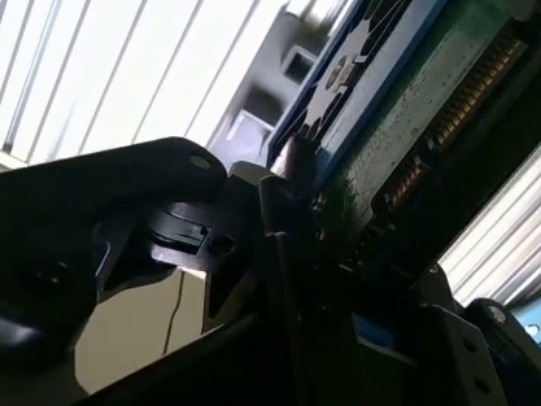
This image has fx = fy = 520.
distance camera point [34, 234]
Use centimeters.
around 7.9cm

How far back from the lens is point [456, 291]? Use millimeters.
around 557mm

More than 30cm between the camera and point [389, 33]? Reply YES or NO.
NO

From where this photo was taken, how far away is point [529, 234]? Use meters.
around 0.510m

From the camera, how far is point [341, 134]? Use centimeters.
around 13.4cm

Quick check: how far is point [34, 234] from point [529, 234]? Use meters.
around 0.529m

